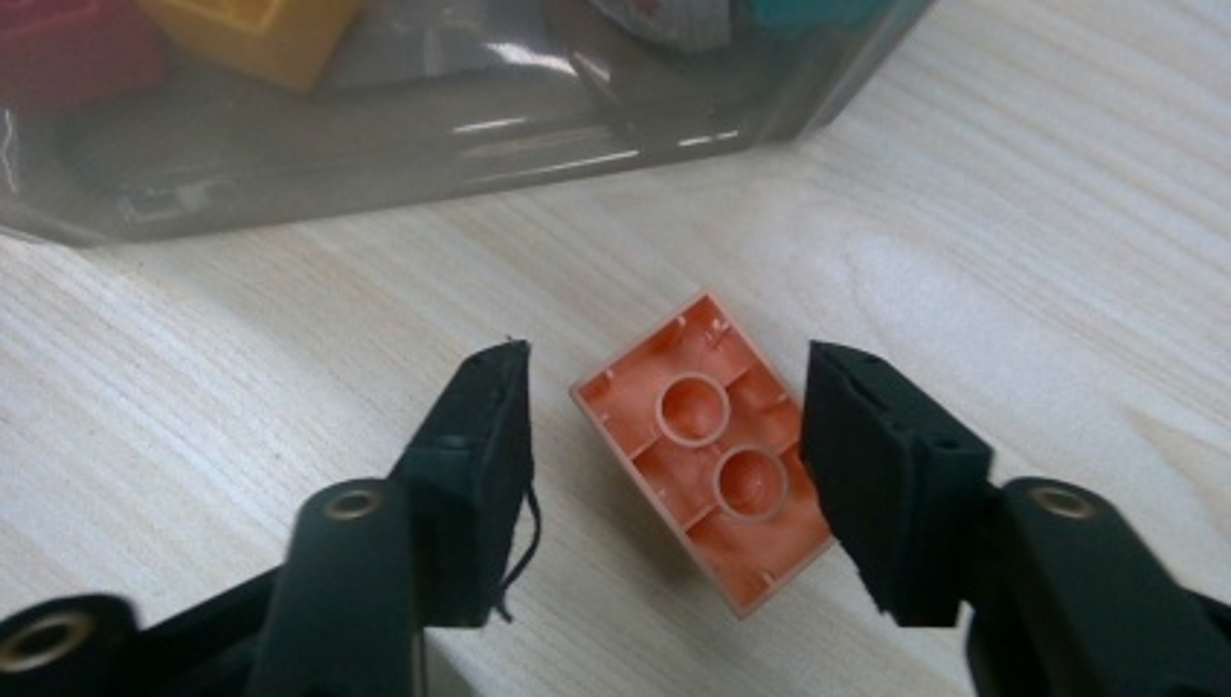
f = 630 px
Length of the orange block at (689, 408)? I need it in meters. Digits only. 0.047
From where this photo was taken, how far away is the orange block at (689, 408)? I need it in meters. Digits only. 0.114
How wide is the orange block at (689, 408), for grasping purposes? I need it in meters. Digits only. 0.032
